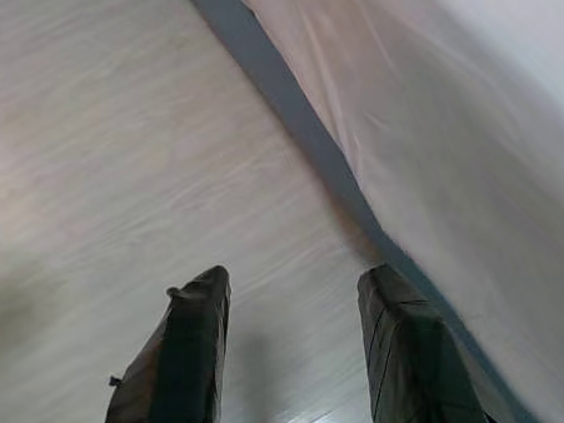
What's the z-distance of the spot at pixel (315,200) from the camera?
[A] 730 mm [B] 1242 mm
A
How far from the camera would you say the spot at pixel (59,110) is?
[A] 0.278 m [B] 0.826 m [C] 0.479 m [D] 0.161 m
B
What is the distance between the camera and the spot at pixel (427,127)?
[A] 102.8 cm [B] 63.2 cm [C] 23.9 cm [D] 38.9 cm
D
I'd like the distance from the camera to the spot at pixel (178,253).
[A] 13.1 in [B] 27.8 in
B
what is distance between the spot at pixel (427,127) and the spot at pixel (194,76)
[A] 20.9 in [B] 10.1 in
A
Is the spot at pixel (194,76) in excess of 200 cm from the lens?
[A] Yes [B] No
B
